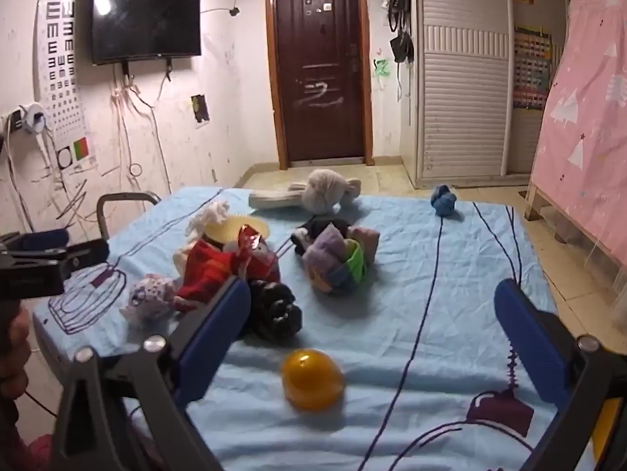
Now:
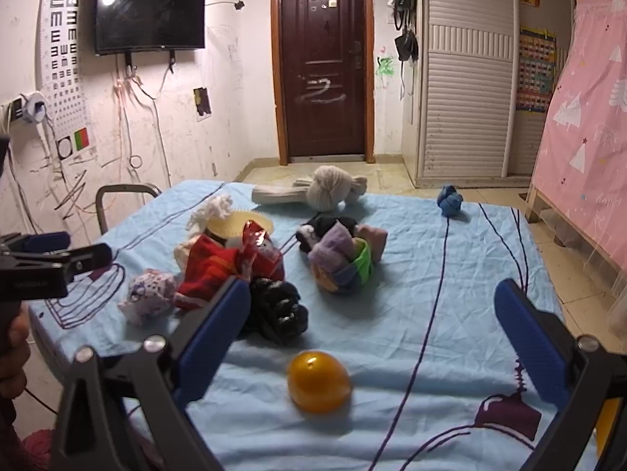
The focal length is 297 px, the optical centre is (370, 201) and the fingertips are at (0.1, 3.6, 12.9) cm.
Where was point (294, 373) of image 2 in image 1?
[288, 371]
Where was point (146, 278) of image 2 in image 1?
[146, 283]
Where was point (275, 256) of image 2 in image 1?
[270, 259]
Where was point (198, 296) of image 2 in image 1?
[196, 299]
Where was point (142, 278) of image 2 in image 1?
[143, 283]
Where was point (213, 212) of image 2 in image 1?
[211, 218]
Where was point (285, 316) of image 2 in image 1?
[280, 317]
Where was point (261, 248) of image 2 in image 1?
[256, 251]
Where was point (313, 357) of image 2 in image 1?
[305, 355]
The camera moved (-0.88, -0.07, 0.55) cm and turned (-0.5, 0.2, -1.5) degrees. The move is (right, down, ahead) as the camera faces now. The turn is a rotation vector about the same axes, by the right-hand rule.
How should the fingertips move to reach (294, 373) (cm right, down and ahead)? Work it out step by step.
In image 1: (288, 371)
Lens distortion: too large to triangulate
Depth ≈ 14.9 cm
Right of the camera ≈ -4.5 cm
Down from the camera ≈ 10.1 cm
From the fingertips = (right, down, depth) - fingertips = (-4.5, 10.1, 14.9) - (0.1, 3.6, 12.9) = (-4.6, 6.5, 2.0) cm
Between the fingers? no
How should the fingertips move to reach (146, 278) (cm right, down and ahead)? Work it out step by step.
In image 1: (146, 283)
Lens distortion: too large to triangulate
Depth ≈ 20.1 cm
Right of the camera ≈ -20.0 cm
Down from the camera ≈ 6.9 cm
From the fingertips = (right, down, depth) - fingertips = (-20.0, 6.9, 20.1) - (0.1, 3.6, 12.9) = (-20.1, 3.3, 7.2) cm
Between the fingers? no
